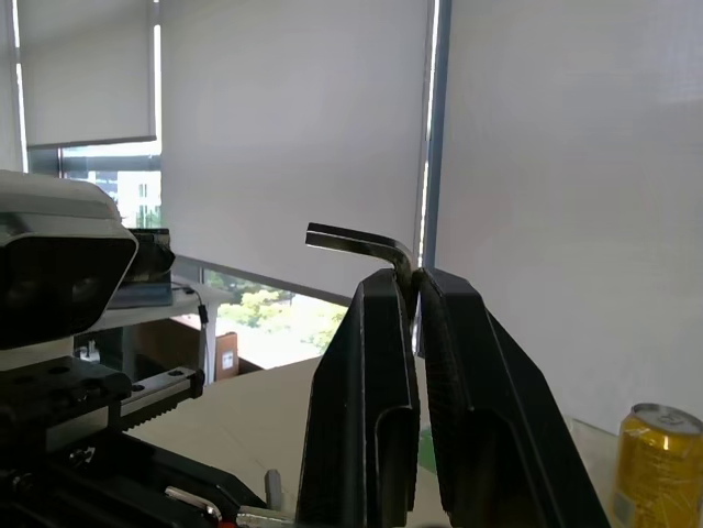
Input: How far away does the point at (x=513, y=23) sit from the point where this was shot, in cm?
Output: ~70.1 centimetres.
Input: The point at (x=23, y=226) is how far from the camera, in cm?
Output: ~10.4 centimetres.
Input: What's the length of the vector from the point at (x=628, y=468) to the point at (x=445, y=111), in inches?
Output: ~24.5 inches.
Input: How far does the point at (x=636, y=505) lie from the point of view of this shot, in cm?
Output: ~40.0 centimetres.
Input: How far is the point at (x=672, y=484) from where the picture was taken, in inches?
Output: ~15.0 inches.
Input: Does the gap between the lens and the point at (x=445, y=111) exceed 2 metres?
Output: No.
